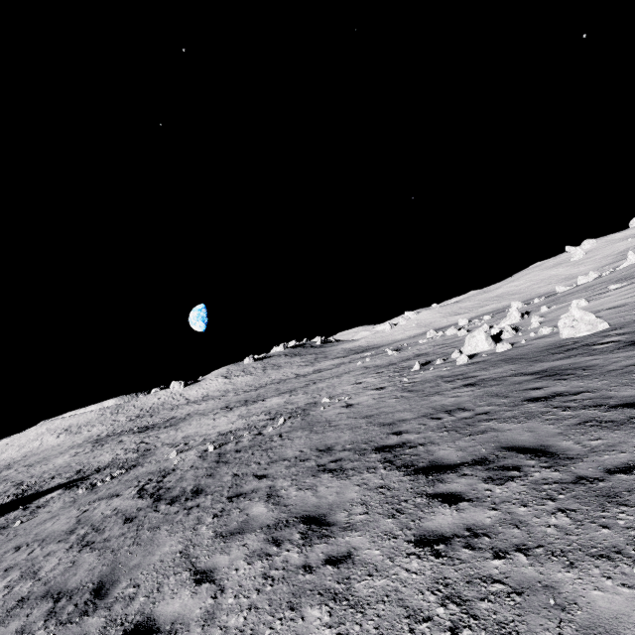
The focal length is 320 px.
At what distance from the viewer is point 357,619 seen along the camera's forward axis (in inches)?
132

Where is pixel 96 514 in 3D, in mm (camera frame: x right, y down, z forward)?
(-7822, 6979, 11250)

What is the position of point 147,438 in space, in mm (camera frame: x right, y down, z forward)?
(-17552, 12435, 32750)

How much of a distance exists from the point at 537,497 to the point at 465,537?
1.22m

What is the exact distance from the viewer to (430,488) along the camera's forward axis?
5527 millimetres

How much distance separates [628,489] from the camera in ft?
13.0

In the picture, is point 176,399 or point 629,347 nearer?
point 629,347

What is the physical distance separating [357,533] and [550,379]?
7.92 m

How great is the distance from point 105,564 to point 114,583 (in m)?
1.35

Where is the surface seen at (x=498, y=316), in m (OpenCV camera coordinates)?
(22.94, -0.19, 40.22)

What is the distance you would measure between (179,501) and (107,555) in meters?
2.33

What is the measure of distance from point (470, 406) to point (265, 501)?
6319 millimetres

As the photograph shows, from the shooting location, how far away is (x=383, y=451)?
316 inches

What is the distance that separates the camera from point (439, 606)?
3203 mm

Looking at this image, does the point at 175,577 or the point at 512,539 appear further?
the point at 175,577

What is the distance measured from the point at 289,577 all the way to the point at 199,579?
1716 mm

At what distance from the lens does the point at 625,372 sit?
800 cm

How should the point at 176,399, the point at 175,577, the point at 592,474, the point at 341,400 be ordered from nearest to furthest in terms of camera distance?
the point at 592,474, the point at 175,577, the point at 341,400, the point at 176,399

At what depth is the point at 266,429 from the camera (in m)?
17.0

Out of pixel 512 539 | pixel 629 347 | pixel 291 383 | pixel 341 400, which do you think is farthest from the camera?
pixel 291 383

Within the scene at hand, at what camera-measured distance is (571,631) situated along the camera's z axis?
2590 millimetres

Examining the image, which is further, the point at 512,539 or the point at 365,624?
the point at 512,539

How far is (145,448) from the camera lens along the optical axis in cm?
2661
